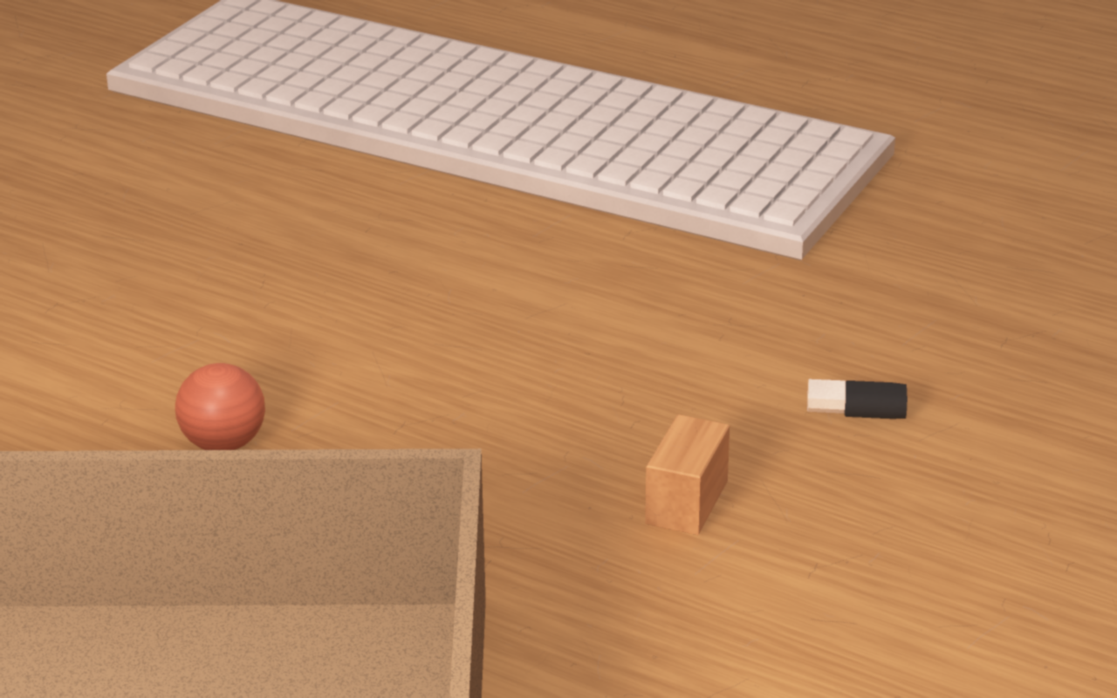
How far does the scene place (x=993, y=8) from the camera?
146.1 cm

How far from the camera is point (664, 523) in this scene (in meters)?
1.003

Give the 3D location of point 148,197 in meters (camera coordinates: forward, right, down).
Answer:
(1.260, -0.219, -0.081)

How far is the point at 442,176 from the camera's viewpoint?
4.192 ft

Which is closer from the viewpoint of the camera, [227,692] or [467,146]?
[227,692]

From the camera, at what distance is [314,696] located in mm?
910

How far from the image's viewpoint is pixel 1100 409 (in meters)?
1.080

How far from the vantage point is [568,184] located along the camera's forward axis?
124.3 centimetres

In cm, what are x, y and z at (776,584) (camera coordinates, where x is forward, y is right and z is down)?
(97.2, 9.0, 9.7)

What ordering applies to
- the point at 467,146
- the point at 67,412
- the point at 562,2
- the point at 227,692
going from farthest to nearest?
the point at 562,2 > the point at 467,146 > the point at 67,412 > the point at 227,692

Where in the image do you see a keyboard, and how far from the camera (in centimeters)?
(515, 121), 129.5 centimeters

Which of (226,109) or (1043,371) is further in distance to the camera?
(226,109)

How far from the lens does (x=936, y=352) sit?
1.123 metres

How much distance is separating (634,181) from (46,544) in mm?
417

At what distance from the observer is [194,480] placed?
92.5 cm

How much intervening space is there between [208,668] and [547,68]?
1.743 ft

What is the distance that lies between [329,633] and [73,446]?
0.614 feet

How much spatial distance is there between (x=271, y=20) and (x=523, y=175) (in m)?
0.243

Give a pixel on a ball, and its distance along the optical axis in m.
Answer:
(220, 407), 1.031 m
